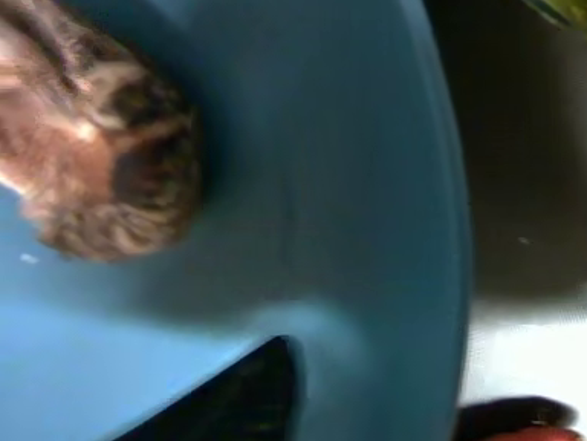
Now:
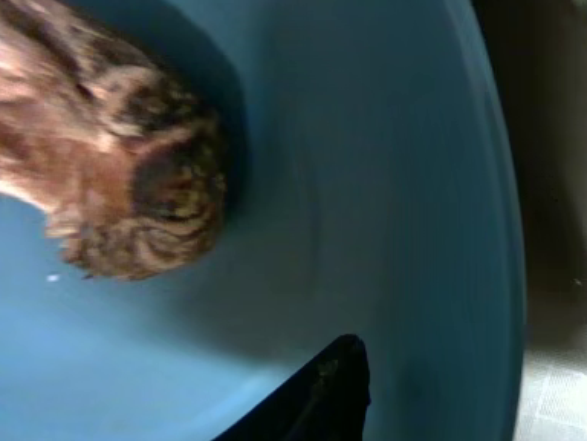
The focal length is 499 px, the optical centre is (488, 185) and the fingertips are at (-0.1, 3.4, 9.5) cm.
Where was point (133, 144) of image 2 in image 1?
[115, 136]
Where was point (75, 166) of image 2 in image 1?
[54, 152]
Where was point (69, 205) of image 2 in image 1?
[47, 190]
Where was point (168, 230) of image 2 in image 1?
[145, 216]
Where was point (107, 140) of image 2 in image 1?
[89, 130]
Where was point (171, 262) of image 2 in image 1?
[146, 246]
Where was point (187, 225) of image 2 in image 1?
[163, 213]
